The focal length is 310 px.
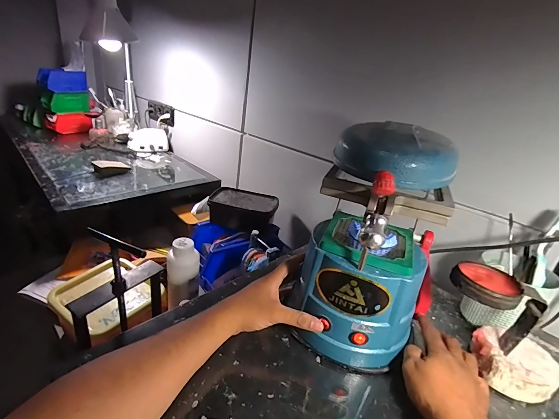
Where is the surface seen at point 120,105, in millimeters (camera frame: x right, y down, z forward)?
(-684, -447, 1280)

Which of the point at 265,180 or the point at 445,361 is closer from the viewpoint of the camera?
the point at 445,361

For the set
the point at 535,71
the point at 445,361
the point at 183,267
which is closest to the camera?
the point at 445,361

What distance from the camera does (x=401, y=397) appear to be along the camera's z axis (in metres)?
0.412

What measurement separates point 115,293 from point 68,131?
1.077 meters

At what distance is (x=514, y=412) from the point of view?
42.1cm

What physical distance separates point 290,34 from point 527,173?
66.5 centimetres

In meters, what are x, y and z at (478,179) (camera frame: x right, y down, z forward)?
(0.472, -0.071, 0.817)

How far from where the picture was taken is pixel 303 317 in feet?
1.371

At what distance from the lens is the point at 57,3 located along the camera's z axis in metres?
1.211

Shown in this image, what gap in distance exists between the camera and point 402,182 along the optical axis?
1.089 ft

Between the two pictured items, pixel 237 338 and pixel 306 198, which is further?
pixel 306 198

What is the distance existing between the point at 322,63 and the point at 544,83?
494 mm

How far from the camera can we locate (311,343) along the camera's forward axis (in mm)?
451

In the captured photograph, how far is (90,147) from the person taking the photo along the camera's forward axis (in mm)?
1085

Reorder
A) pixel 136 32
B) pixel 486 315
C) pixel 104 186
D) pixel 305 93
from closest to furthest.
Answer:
pixel 486 315
pixel 104 186
pixel 305 93
pixel 136 32

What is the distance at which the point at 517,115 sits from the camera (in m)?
0.764

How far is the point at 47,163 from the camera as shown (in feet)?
3.080

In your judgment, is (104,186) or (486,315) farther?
(104,186)

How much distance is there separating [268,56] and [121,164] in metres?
0.573

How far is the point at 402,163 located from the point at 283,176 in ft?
2.056

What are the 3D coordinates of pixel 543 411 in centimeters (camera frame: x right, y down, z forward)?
(32.5, 25.2, 43.3)

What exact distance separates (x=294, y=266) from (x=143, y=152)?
88.9cm
